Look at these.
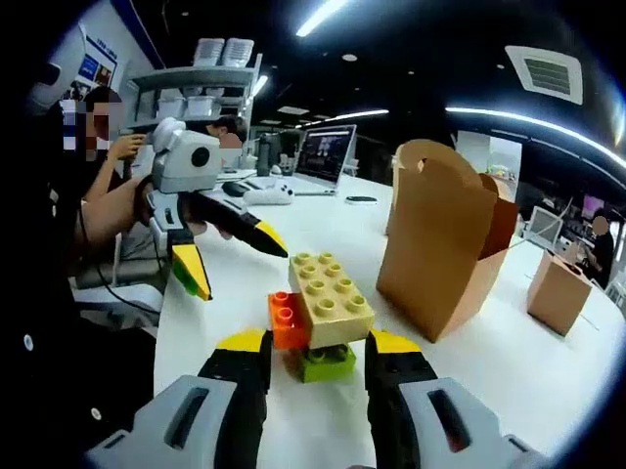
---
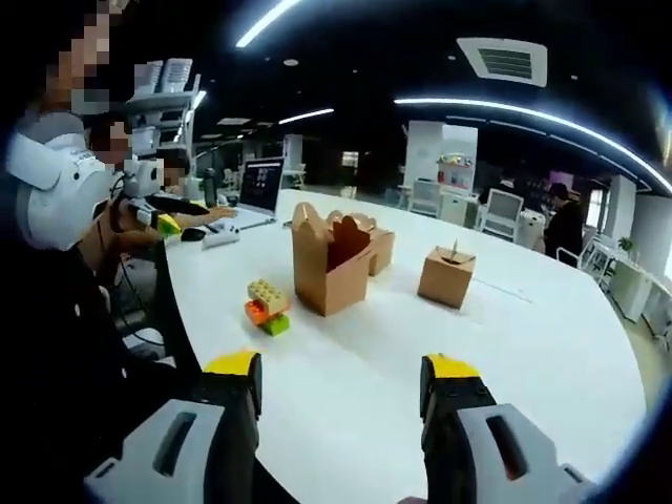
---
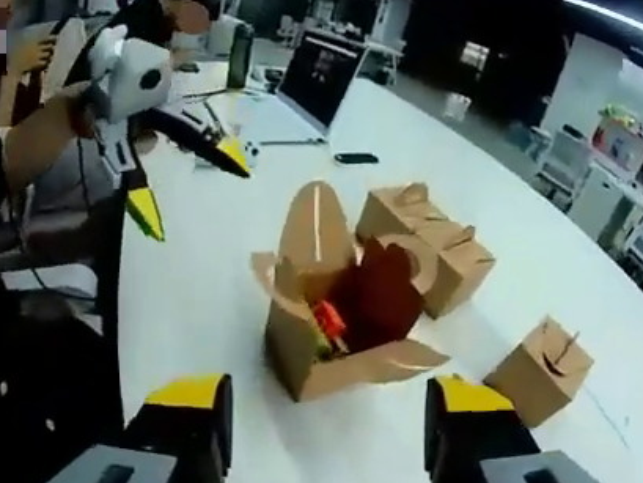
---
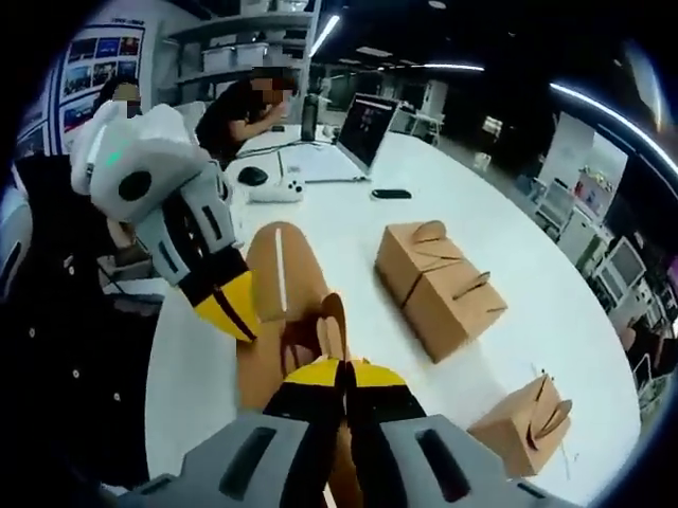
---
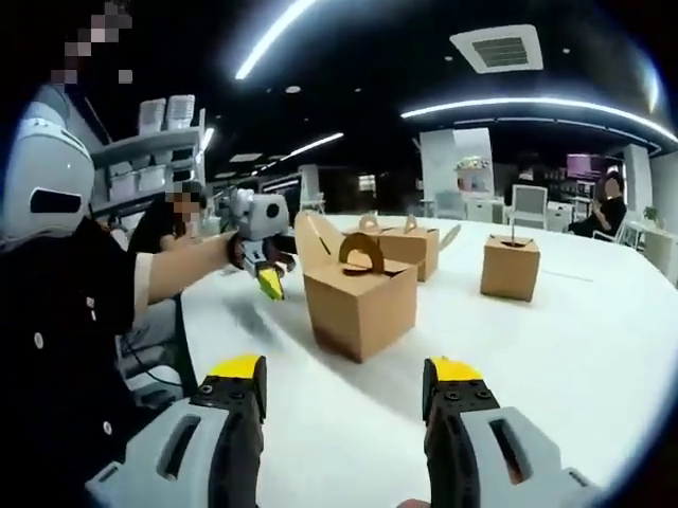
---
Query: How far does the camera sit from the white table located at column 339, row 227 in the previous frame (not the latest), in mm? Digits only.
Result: 452
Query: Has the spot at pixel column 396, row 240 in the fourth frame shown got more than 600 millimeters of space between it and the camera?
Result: no
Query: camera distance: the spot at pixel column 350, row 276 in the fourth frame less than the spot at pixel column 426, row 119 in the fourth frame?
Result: yes
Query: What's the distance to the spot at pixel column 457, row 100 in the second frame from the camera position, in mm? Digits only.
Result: 2851
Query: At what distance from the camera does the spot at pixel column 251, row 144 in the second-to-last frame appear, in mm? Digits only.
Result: 883
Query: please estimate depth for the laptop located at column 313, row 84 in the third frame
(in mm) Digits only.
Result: 839
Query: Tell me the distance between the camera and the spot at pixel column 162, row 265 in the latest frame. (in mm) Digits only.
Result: 304
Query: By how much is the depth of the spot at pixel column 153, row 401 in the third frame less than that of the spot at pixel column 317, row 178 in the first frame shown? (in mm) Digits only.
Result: 701
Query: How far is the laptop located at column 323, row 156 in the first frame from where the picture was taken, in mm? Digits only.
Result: 771
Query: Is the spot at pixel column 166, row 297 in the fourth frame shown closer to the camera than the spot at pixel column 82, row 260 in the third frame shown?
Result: yes
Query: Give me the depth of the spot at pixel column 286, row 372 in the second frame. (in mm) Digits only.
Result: 244
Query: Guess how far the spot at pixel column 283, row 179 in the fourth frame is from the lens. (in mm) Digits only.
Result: 490
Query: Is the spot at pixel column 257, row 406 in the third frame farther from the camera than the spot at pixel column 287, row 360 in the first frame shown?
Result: yes
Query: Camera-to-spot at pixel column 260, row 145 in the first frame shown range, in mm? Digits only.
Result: 988
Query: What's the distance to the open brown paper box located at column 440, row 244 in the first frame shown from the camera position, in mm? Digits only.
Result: 136
